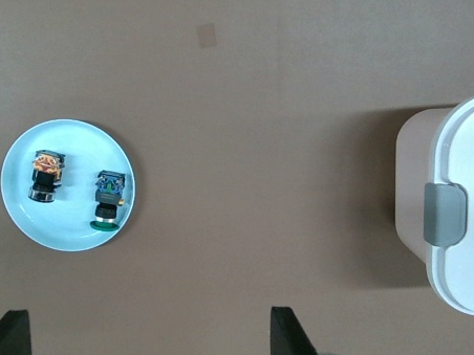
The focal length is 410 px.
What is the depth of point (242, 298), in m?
0.587
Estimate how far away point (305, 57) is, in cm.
53.0
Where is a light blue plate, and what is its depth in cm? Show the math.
Location: (57, 225)
Opposite edges: (1, 185), (134, 185)
Apparent size = 134 - 1 = 133 px
True size: about 18.2 cm
Distance = focal length * true size / apparent size = 410 * 18.2 / 133 = 56.1 cm
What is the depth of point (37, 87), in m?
0.548
